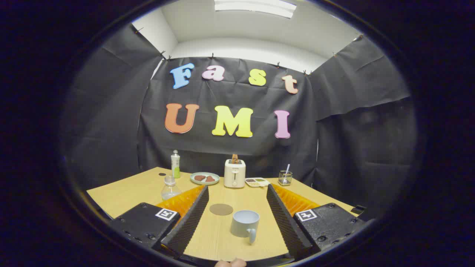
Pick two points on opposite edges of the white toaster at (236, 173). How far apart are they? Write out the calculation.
True size ~ 11.9 cm
Edges: (224, 173), (245, 174)
Size in the image = sqrt((245 - 224)**2 + (174 - 173)**2) = 21 px
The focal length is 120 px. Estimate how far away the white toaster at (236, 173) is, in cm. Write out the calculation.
Distance from the camera = focal length * true size / size in the image = 120 * 11.9 / 21 = 68.0 cm
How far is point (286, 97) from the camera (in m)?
1.124
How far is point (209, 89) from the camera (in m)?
1.036
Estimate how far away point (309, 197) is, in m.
0.448
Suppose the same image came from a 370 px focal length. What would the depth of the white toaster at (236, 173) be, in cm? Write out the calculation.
Distance from the camera = focal length * true size / size in the image = 370 * 11.9 / 21 = 209.7 cm
